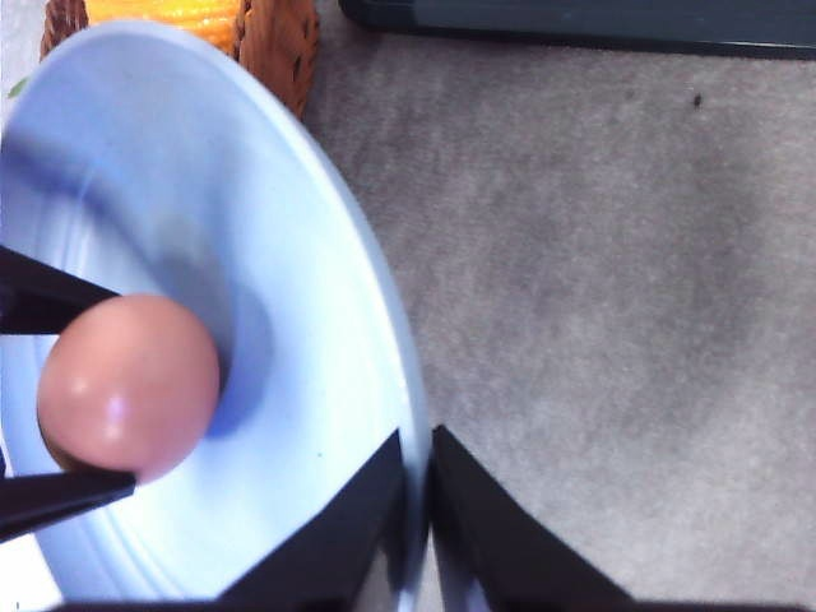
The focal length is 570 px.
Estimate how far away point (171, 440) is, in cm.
15.8
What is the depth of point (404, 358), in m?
0.098
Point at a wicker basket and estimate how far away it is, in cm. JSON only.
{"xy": [276, 31], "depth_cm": 25.7}
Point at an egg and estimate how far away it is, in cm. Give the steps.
Pixel: (129, 379)
Endpoints: (113, 469), (146, 295)
Size in the image = √((146 - 113)² + (469 - 295)²) = 177 px
Actual size ≈ 4.8 cm
Distance = focal length × actual size / size in the image = 570 × 4.8 / 177 = 15.5 cm
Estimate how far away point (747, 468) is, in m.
0.182
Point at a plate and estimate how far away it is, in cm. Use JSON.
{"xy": [160, 175], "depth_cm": 17.0}
